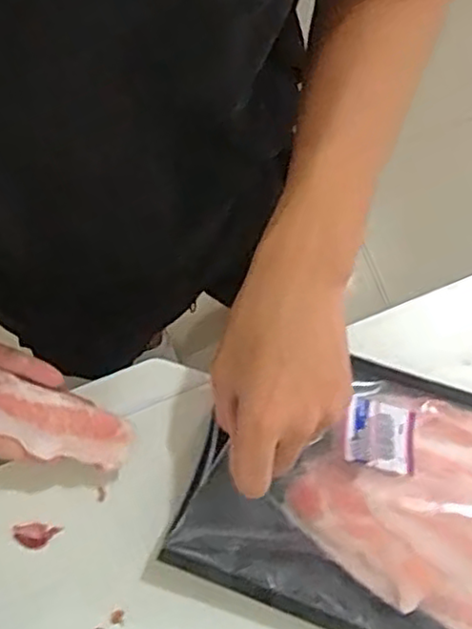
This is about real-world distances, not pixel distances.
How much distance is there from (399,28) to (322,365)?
200mm

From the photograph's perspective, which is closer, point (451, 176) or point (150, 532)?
point (150, 532)

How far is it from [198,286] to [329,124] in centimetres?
37.2

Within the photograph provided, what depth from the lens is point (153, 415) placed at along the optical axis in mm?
513

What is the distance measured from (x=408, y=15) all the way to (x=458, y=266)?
1237 millimetres

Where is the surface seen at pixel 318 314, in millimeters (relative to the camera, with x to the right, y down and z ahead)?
(48, 0, 397)

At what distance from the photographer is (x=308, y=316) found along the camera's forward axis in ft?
1.287

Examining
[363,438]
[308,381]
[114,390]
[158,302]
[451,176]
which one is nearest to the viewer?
[308,381]

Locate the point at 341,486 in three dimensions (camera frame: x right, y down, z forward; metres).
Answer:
(0.075, 0.122, 0.478)

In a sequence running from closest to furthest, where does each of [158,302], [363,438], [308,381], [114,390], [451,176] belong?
[308,381] < [363,438] < [114,390] < [158,302] < [451,176]

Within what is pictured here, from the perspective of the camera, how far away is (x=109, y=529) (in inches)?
19.44

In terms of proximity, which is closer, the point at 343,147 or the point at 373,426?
the point at 343,147

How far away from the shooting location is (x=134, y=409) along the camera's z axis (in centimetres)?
51.2

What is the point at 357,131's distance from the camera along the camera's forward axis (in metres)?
0.398

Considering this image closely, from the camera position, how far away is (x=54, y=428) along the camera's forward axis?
18.36 inches

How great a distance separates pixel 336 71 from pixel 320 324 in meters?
0.147

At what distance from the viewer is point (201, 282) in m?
0.749

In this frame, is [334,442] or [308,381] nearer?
[308,381]

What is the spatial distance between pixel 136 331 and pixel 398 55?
0.431m

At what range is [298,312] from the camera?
0.390m

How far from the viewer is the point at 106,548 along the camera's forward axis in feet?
1.608

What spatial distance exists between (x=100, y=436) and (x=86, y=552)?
0.093 meters

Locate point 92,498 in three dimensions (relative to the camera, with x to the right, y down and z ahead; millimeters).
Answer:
(-106, 137, 504)
